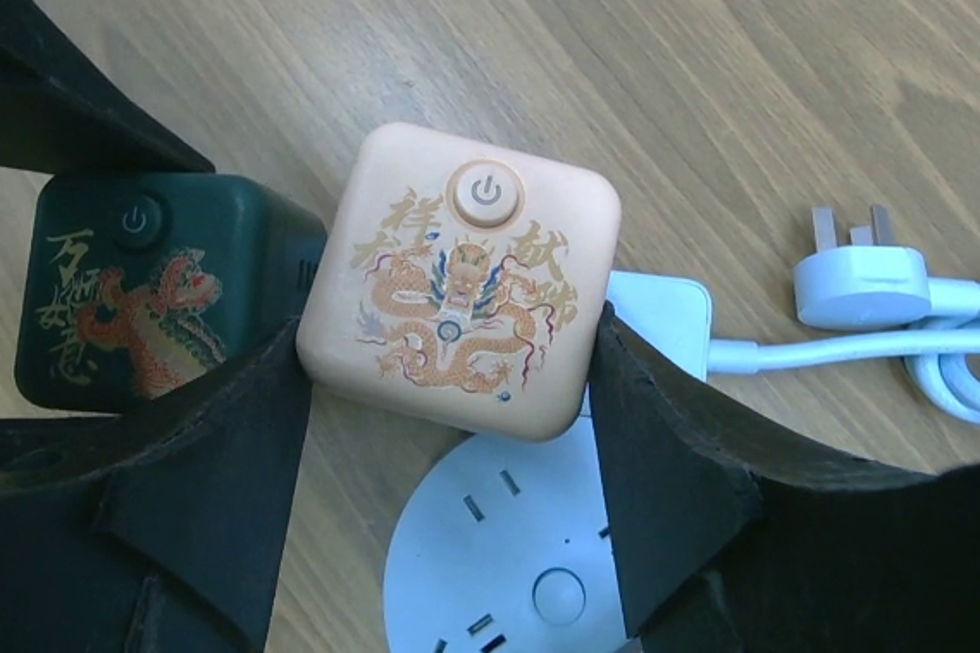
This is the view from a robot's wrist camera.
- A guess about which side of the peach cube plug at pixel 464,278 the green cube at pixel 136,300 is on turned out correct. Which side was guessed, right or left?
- left
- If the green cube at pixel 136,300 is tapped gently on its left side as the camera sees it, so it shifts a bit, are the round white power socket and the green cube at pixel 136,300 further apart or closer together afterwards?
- closer together
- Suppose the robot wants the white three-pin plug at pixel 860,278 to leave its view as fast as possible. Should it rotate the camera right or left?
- left
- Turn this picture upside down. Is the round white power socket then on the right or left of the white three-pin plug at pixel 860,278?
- right
